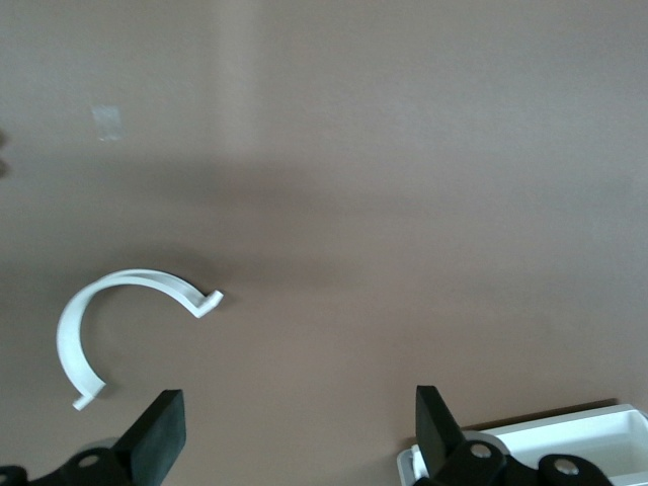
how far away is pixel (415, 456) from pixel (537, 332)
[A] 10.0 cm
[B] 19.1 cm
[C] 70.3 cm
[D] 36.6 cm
[B]
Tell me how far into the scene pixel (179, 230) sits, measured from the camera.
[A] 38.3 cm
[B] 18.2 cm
[A]
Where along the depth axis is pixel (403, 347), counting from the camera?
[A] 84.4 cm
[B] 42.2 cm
[B]
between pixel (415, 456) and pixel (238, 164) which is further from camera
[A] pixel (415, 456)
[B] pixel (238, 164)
[A]
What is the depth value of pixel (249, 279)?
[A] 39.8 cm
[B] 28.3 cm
[A]
